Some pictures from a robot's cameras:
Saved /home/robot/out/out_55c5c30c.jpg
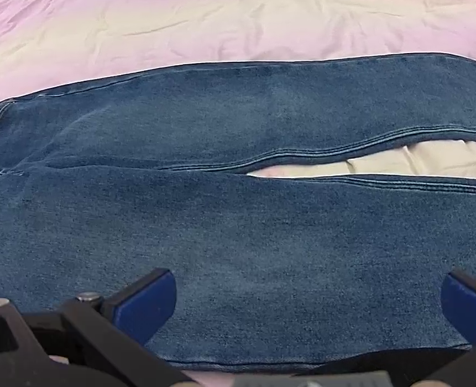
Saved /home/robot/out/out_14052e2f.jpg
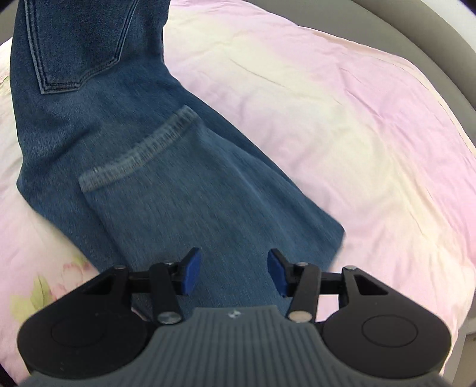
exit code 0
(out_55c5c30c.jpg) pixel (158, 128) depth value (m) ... 0.536
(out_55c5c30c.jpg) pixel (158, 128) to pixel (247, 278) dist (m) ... 0.263
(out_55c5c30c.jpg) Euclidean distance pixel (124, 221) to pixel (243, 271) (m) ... 0.133
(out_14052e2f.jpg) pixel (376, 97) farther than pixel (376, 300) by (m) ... 0.322
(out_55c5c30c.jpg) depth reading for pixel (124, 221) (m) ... 0.409
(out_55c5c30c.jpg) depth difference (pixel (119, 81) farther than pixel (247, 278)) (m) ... 0.270
